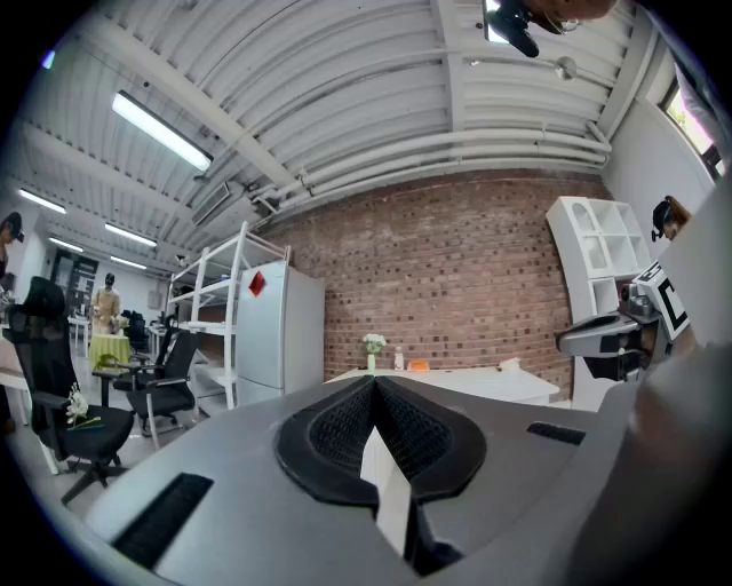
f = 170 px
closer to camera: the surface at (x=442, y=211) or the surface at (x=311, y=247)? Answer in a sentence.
The surface at (x=442, y=211) is in front.

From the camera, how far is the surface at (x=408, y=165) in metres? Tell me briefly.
1.37 meters from the camera.

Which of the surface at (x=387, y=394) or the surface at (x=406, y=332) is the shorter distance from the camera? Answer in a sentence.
The surface at (x=387, y=394) is the nearer one.

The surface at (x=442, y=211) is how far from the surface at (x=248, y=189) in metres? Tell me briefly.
Roughly 2.42 meters.

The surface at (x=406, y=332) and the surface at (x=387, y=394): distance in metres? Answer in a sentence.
I get 1.31 meters.

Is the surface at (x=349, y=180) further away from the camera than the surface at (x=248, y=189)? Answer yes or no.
No

